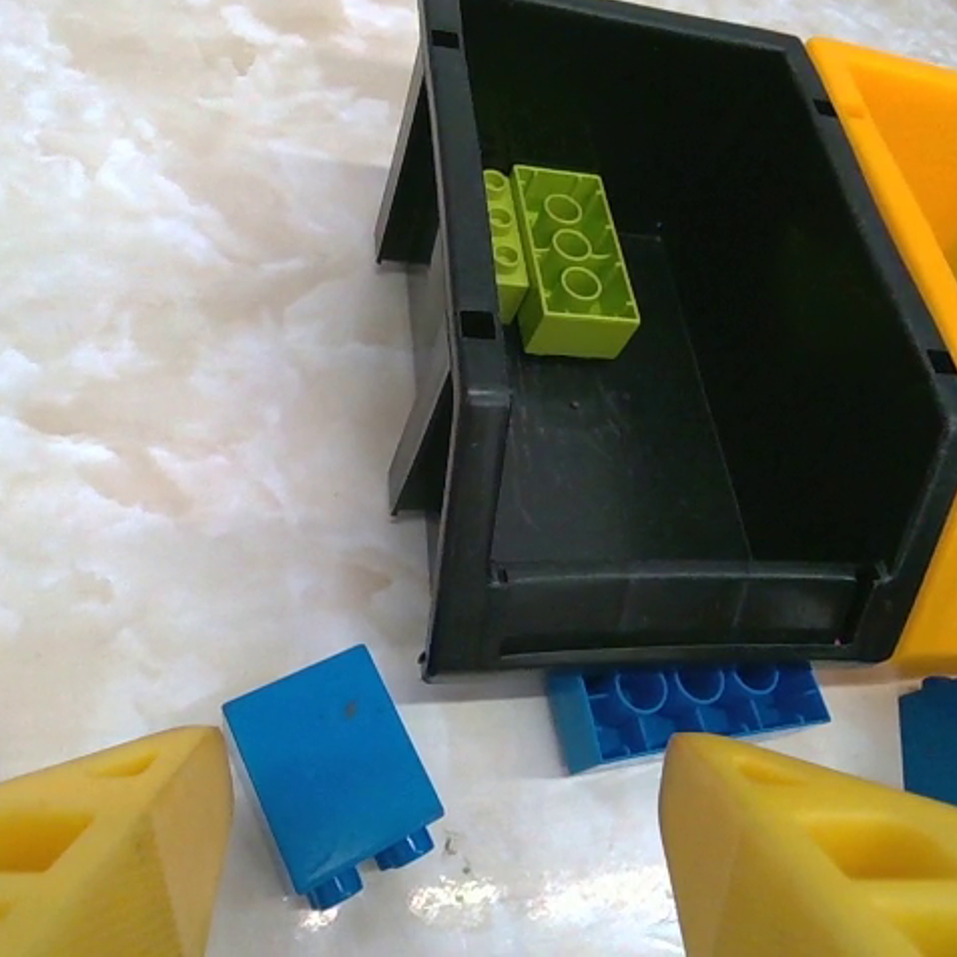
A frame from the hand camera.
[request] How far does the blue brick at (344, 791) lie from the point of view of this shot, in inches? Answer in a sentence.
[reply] Relative to the camera, the blue brick at (344, 791) sits at a depth of 6.0 in.
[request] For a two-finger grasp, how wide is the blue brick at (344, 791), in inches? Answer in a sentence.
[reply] The span of the blue brick at (344, 791) from edge to edge is 1.2 in.
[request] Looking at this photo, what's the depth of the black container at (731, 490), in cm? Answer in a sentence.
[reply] Relative to the camera, the black container at (731, 490) sits at a depth of 24.7 cm.
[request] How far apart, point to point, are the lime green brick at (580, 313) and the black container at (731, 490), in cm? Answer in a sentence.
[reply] From the lime green brick at (580, 313) to the black container at (731, 490) it is 7.3 cm.
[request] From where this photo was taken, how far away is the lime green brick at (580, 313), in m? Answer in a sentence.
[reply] Measured from the camera, the lime green brick at (580, 313) is 0.243 m away.
